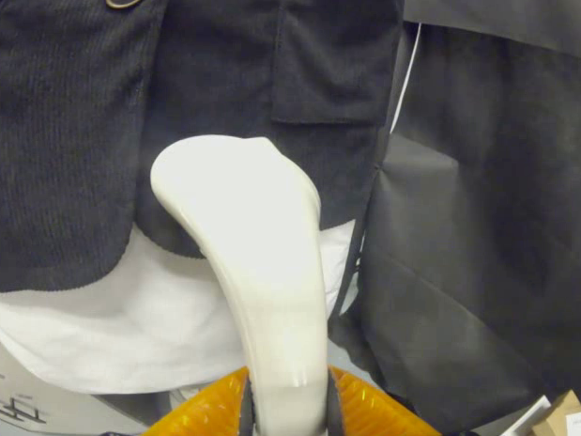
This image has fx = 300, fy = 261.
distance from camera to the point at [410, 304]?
30.6 in
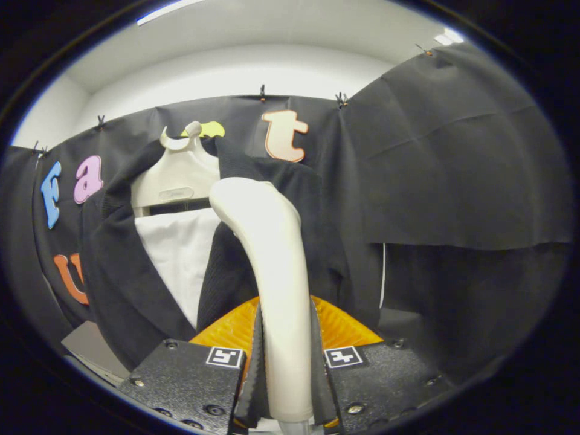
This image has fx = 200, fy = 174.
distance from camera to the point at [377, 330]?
28.8 in
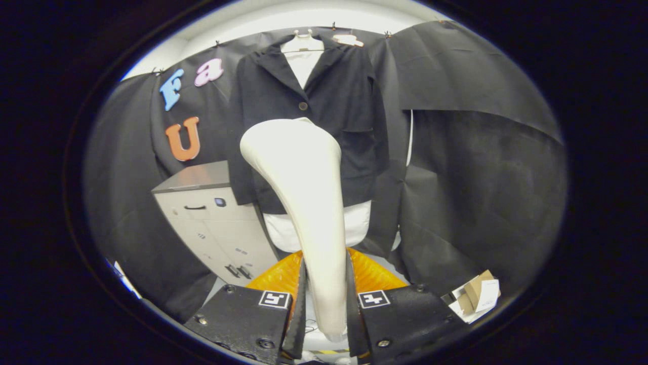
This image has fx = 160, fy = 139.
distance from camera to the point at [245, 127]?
13.8 in
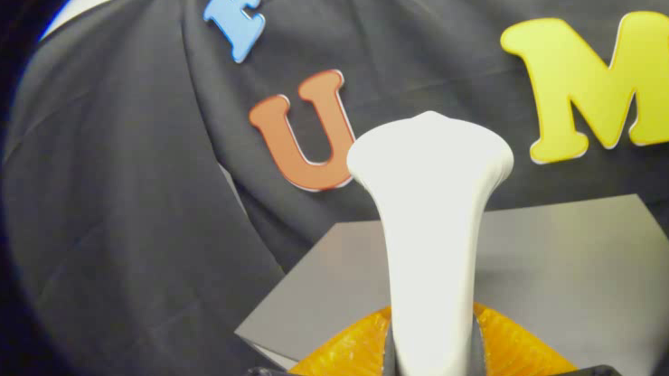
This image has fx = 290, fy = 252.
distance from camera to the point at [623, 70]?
10.7 in
